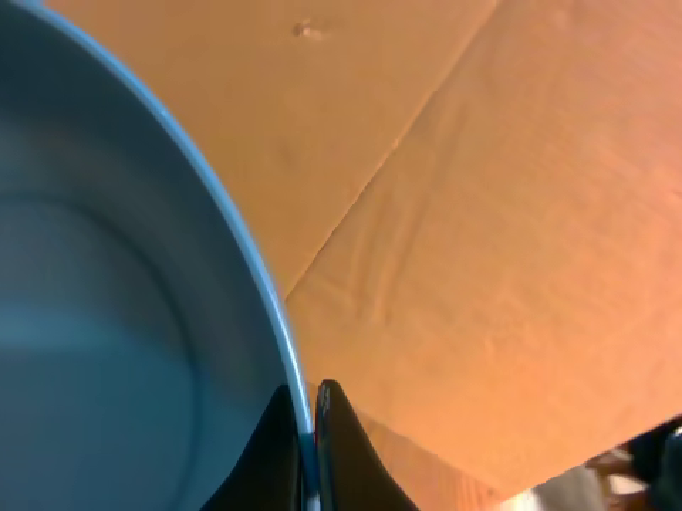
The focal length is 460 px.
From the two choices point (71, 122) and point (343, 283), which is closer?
point (71, 122)

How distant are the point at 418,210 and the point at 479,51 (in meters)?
0.142

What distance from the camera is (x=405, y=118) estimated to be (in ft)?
1.289

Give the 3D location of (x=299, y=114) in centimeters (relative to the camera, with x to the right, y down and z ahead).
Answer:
(-3.7, -12.5, 40.4)

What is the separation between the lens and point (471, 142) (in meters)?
0.396

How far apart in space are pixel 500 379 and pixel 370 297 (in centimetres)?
17.7

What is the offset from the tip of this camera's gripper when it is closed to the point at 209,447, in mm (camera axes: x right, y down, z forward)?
(-27, 19, 31)

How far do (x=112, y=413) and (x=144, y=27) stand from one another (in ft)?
1.207

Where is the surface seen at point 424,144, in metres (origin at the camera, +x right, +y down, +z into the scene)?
(0.070, -0.095, 0.402)

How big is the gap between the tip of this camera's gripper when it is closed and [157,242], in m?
0.063

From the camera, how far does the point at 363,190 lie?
436mm

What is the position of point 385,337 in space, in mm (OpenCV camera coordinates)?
(50, 93, 531)

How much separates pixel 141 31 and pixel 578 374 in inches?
21.51

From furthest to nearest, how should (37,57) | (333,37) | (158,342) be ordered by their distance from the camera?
(333,37) → (158,342) → (37,57)

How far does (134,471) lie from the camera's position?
0.131 meters

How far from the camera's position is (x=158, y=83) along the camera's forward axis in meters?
0.410

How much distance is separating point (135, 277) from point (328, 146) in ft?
1.017

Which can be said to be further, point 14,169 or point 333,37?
point 333,37

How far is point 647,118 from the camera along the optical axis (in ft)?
1.207

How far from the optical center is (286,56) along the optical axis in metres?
0.380

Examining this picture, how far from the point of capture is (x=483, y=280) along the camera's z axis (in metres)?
0.468

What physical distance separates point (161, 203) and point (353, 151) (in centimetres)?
31.4

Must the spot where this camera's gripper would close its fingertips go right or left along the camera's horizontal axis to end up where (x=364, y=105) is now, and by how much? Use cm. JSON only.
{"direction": "right", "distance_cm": 2.9}

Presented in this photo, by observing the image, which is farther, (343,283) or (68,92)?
(343,283)

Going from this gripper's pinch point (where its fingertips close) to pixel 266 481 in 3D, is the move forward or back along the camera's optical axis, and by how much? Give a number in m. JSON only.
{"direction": "back", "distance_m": 0.034}

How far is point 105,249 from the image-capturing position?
129 millimetres

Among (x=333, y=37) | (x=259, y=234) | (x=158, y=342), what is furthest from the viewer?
(x=259, y=234)
